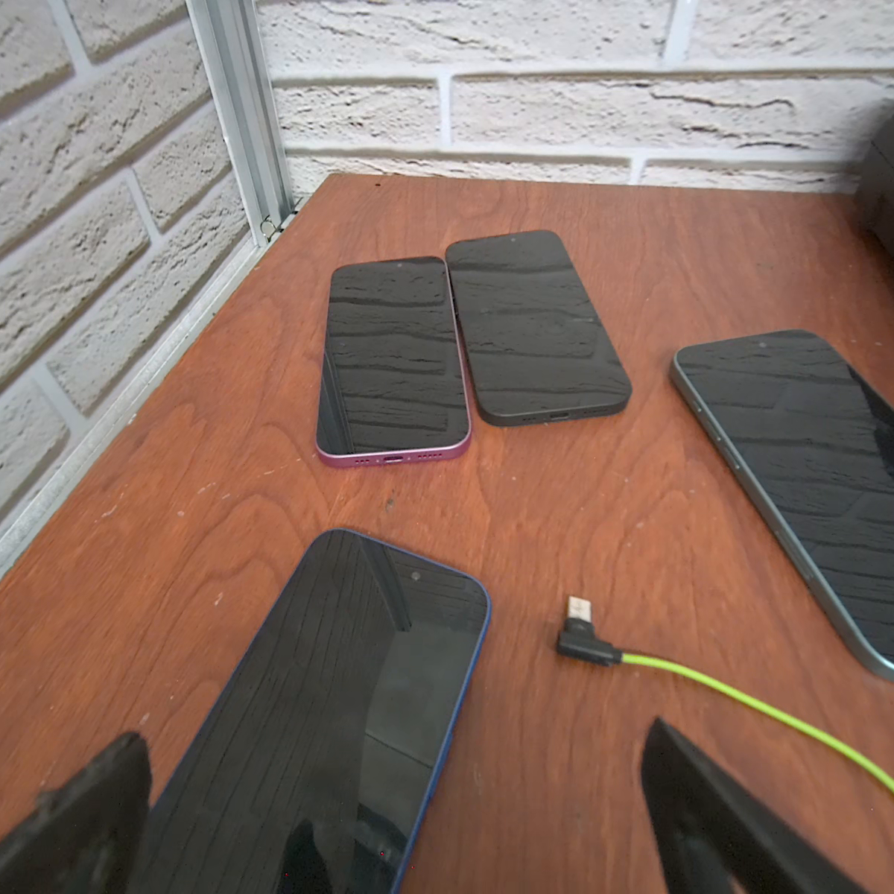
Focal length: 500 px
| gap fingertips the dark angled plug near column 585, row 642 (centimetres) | 9 |
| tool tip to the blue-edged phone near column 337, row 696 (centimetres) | 7 |
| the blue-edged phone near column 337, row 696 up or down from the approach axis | down |
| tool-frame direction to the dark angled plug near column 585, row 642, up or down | down |
